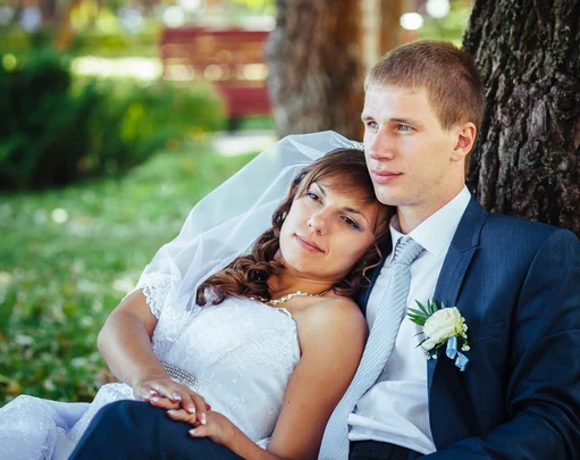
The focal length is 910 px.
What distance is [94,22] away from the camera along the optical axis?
152 ft

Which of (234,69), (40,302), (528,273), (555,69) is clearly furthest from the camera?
(234,69)

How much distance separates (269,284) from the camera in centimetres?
335

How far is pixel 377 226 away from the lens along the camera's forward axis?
3197 mm

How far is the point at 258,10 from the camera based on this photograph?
169 ft

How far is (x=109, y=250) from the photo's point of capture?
29.4 ft

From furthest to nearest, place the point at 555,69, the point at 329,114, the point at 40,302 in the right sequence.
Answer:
the point at 329,114
the point at 40,302
the point at 555,69

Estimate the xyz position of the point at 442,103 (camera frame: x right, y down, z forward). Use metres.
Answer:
(0.49, -0.40, 2.93)

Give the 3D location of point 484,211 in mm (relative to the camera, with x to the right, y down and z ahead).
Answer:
(648, -61, 3034)

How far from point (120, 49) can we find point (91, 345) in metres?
30.8

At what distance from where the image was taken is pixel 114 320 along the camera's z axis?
3.24 m

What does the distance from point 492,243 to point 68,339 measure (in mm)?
3885

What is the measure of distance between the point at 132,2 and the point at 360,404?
5717 cm

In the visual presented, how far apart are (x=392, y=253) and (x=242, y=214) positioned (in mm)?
719

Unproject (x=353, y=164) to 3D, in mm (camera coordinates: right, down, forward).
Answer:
(226, -234, 3233)

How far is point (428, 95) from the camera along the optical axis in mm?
2912

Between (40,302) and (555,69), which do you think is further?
(40,302)

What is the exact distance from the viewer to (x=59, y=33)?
31.3m

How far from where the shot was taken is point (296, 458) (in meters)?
2.90

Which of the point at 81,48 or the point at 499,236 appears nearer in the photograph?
the point at 499,236

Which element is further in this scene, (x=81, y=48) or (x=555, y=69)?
(x=81, y=48)

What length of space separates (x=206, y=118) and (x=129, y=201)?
5.96 m

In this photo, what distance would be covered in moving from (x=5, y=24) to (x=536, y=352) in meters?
33.3
